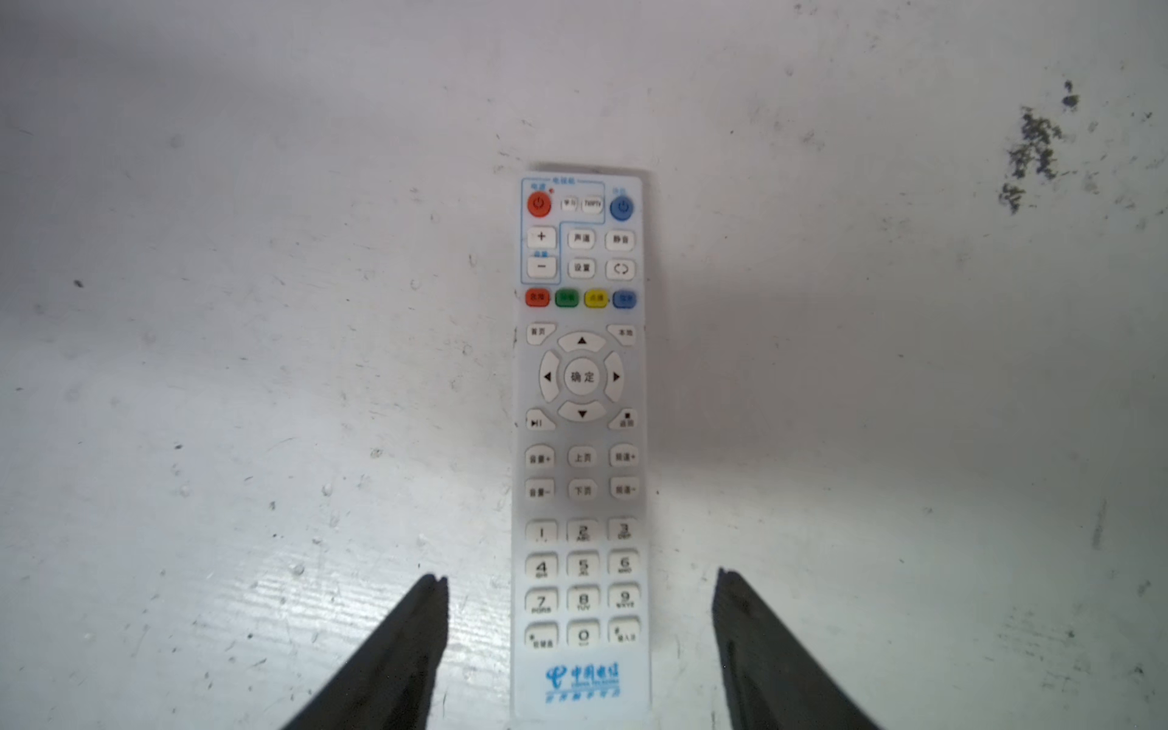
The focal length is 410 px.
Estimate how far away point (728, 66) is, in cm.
17.8
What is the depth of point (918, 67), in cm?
18.7
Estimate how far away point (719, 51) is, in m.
0.18
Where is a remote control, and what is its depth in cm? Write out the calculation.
Position in the image: (578, 495)
Edges: (514, 451), (645, 451)
Apparent size = 645 - 514 = 131 px
Actual size ≈ 4.7 cm
Depth = focal length · actual size / apparent size = 410 · 4.7 / 131 = 14.7 cm
